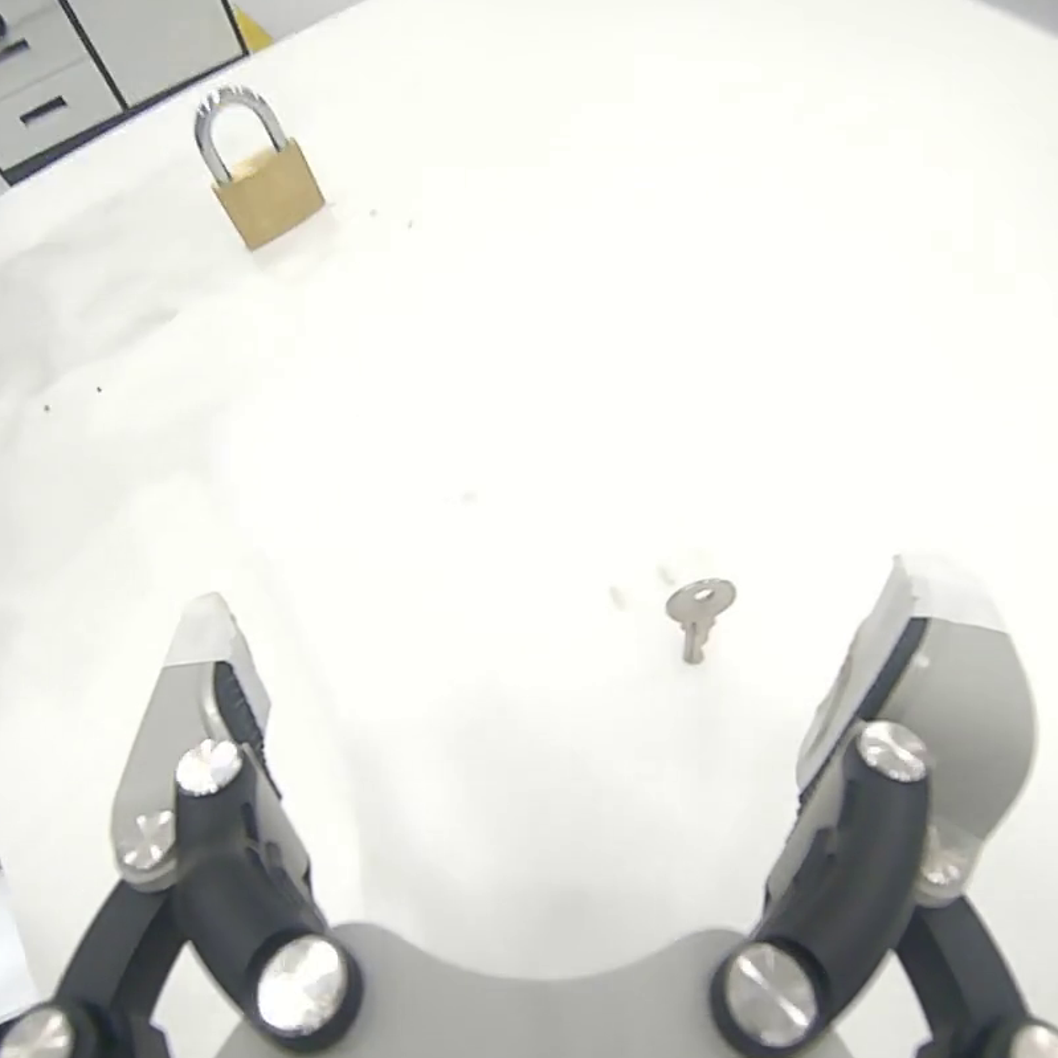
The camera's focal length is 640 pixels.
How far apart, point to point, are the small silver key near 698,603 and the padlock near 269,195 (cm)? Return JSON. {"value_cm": 27.8}
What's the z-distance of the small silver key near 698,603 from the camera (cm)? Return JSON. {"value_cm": 17.3}
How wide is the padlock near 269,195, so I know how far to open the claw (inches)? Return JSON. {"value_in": 1.6}
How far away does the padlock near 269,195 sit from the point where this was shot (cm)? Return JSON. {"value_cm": 29.3}
